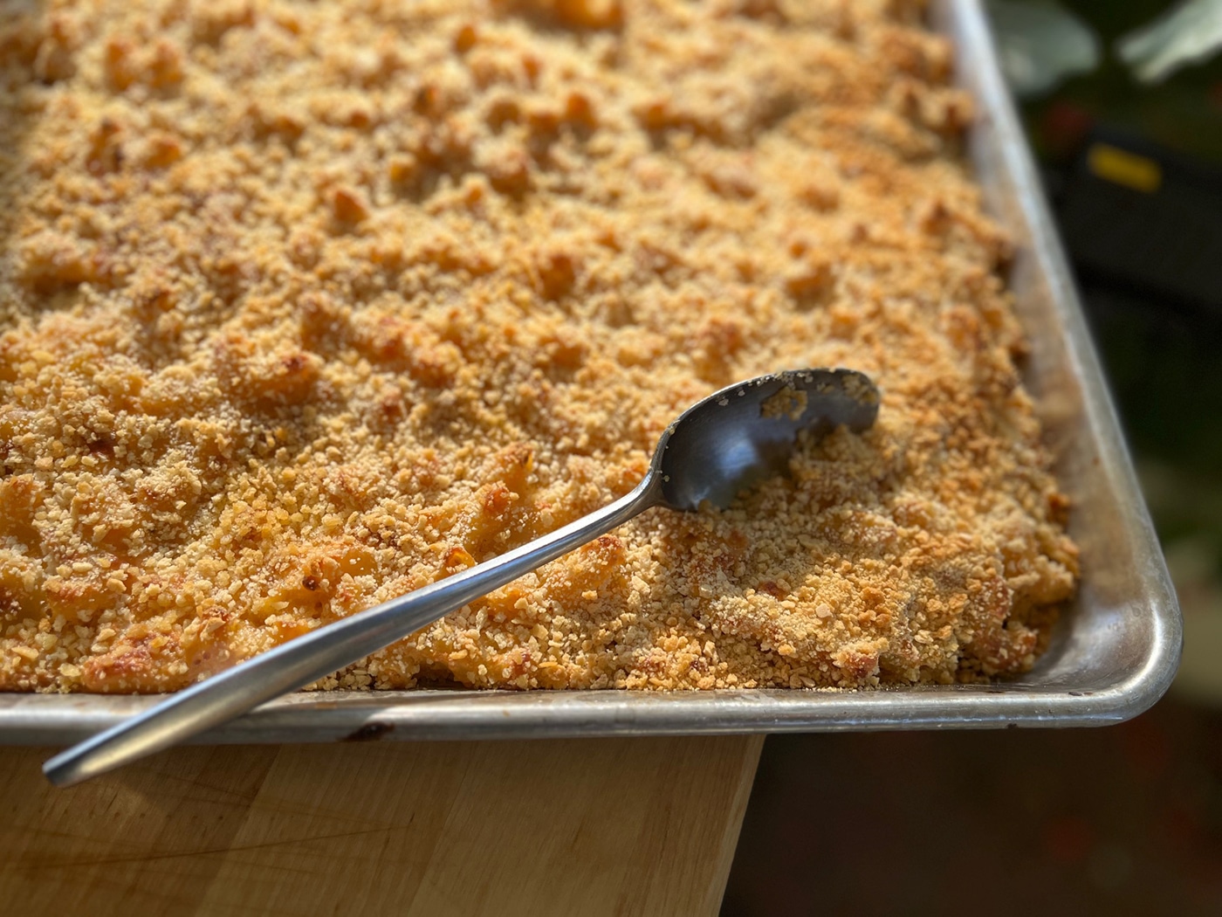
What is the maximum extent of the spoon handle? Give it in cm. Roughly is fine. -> 13
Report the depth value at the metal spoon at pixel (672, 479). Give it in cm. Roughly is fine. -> 31
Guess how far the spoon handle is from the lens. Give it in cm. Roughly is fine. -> 26
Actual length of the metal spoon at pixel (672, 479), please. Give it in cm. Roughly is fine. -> 21
